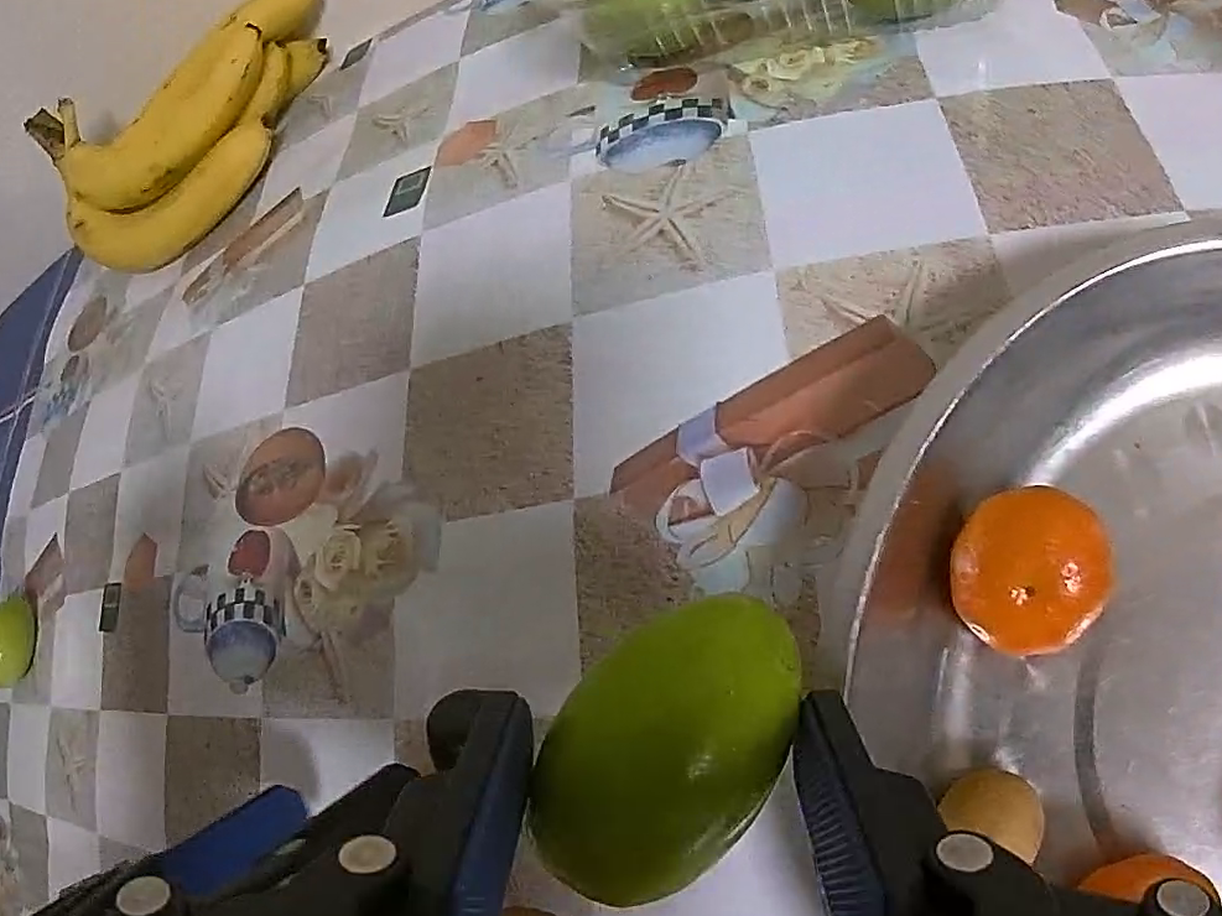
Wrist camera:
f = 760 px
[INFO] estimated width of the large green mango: 34 millimetres
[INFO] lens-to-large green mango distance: 105 millimetres
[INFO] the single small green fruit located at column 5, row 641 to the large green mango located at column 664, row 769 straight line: 424 millimetres
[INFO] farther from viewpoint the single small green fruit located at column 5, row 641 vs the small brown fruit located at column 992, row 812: The single small green fruit
